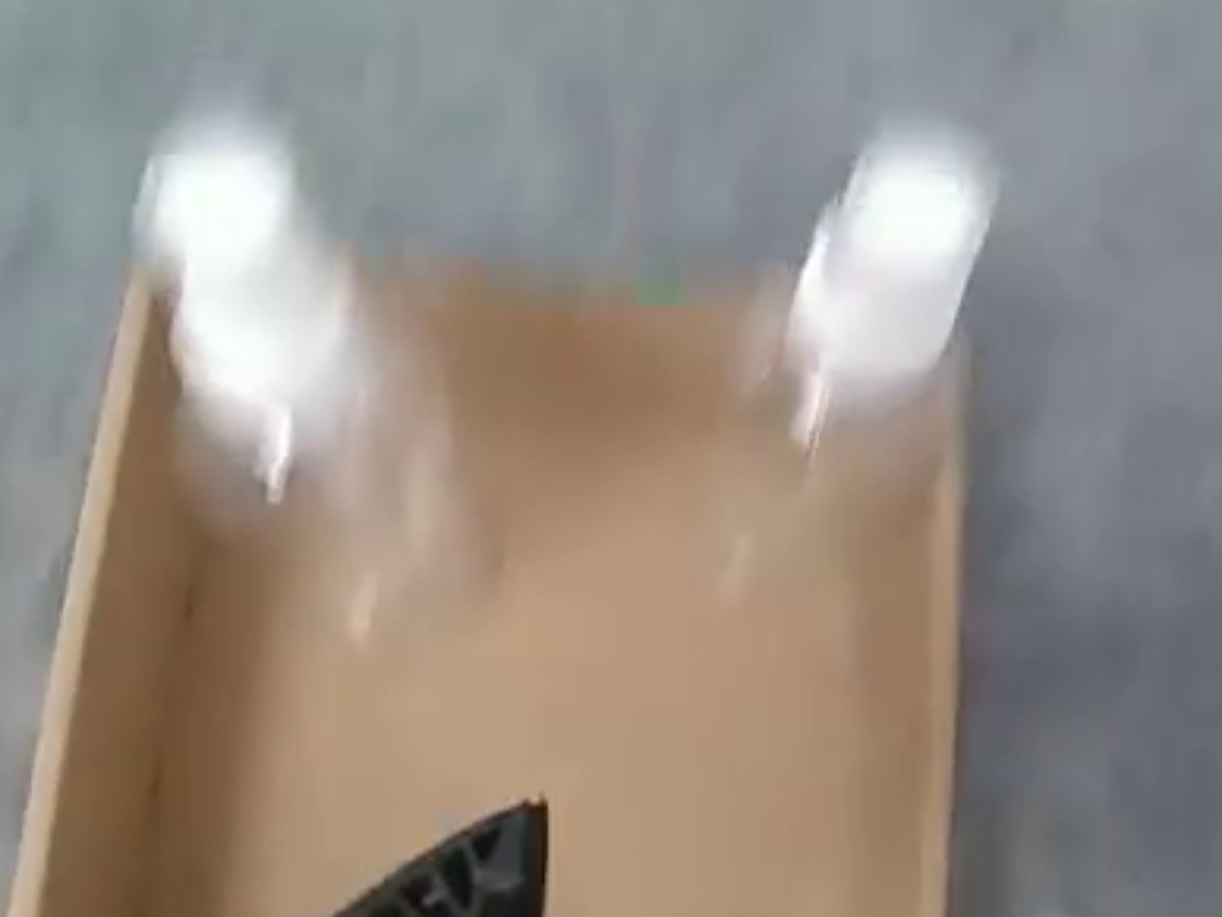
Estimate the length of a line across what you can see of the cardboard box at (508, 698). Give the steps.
Physical span ~ 15.6 cm
Edges: (55, 672), (951, 724)
Apparent span = sqrt((951 - 55)**2 + (724 - 672)**2) = 898 px
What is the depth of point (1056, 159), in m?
0.37
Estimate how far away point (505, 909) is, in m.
0.11
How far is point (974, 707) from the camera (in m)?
0.31
